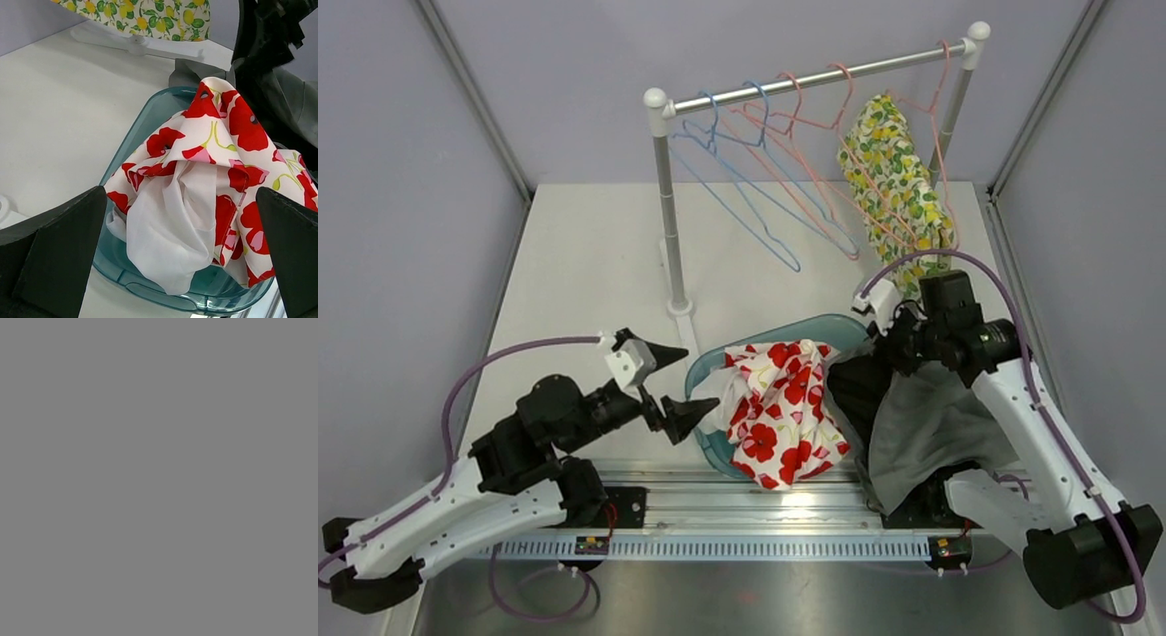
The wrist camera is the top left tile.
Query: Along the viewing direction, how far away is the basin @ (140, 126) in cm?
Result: 42.8 centimeters.
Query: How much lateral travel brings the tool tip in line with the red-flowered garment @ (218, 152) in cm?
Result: Right by 3.1 centimeters.
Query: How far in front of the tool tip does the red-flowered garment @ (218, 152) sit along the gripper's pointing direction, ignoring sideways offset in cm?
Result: 7.5 centimeters.
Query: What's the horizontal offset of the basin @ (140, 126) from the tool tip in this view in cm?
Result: Left by 7.7 centimeters.
